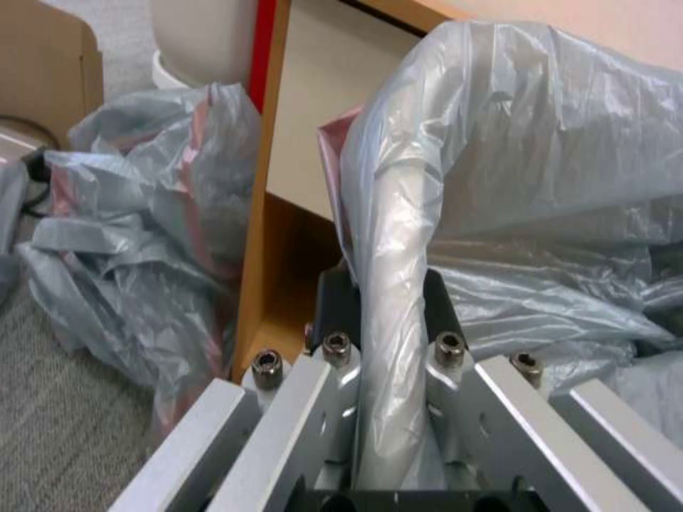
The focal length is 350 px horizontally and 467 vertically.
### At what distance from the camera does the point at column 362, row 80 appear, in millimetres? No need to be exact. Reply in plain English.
Roughly 293 mm.

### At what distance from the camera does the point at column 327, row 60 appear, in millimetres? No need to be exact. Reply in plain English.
Roughly 293 mm.

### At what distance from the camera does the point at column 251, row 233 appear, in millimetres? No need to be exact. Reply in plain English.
Roughly 378 mm.

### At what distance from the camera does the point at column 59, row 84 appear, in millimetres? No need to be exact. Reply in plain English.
Roughly 665 mm.

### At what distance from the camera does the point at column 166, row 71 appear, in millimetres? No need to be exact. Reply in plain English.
Roughly 923 mm.

